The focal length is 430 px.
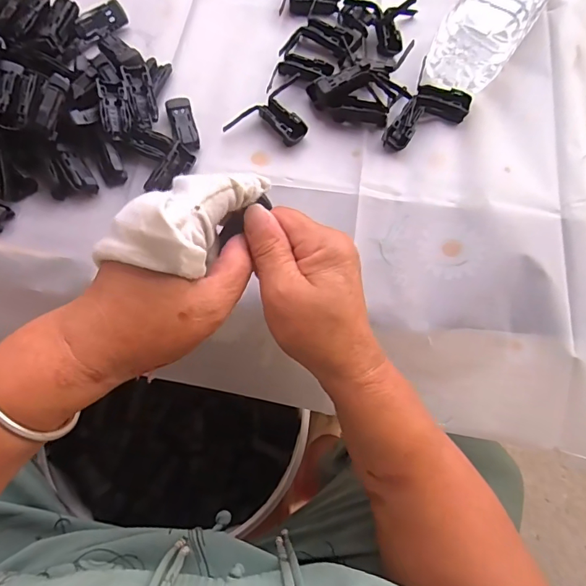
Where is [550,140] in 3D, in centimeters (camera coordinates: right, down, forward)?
(21.9, -13.0, 36.7)

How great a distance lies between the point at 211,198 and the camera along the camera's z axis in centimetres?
22.2

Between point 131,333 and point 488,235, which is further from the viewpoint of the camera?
point 488,235

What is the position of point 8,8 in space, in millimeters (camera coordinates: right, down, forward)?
(-232, -232, 351)

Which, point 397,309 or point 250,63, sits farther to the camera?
point 250,63

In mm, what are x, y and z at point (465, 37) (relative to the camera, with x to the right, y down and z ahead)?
(148, -220, 370)

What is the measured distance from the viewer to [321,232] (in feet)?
0.80

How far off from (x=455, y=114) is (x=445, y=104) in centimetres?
1.2

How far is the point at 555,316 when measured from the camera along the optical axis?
0.31 metres

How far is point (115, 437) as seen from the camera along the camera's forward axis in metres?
0.45

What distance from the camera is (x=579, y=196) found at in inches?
13.54

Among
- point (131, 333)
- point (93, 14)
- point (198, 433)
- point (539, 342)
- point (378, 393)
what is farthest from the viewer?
point (198, 433)

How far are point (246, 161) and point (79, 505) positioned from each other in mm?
401

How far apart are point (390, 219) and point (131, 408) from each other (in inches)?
12.78

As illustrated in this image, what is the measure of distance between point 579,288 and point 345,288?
197mm

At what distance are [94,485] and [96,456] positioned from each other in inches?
1.18

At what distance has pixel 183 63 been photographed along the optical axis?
1.263 ft

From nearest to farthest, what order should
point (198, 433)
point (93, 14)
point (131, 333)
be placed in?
point (131, 333) < point (93, 14) < point (198, 433)

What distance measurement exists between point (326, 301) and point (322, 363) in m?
0.04

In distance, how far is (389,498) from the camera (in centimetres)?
25.9

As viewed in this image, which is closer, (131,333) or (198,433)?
(131,333)

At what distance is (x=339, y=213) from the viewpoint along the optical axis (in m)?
0.34

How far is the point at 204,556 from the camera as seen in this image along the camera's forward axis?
30.3 cm
